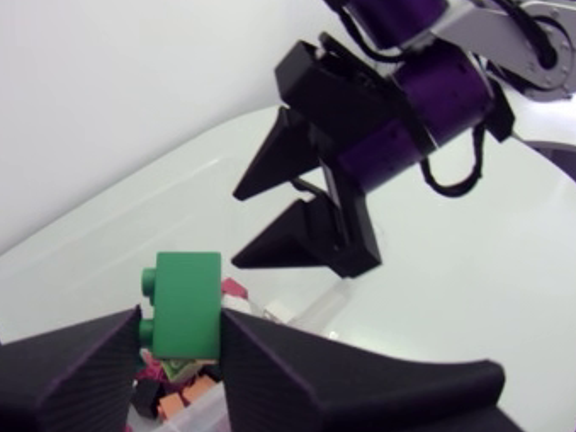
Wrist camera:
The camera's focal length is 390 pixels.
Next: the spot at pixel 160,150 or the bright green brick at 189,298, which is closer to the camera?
The bright green brick at 189,298.
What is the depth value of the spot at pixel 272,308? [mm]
Around 414 mm.
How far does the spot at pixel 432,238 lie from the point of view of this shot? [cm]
Around 55.9 cm.
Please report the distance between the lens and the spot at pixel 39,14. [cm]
Around 41.0 cm.
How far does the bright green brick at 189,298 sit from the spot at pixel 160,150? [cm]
Around 67.9 cm.
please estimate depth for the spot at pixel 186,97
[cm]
Around 72.8 cm.
